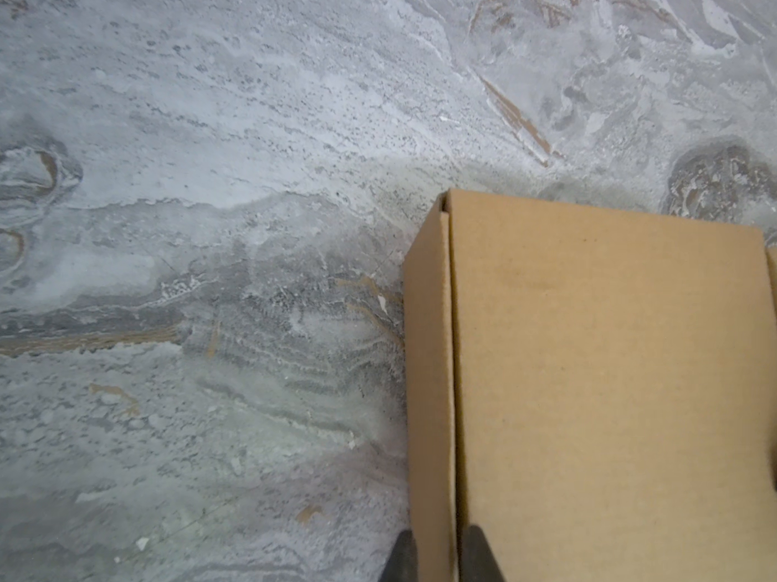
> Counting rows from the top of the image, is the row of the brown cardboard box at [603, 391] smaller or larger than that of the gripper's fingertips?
smaller
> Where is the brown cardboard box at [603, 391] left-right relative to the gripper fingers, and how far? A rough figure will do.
5 cm right
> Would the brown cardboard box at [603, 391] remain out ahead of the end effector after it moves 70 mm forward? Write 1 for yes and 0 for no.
0
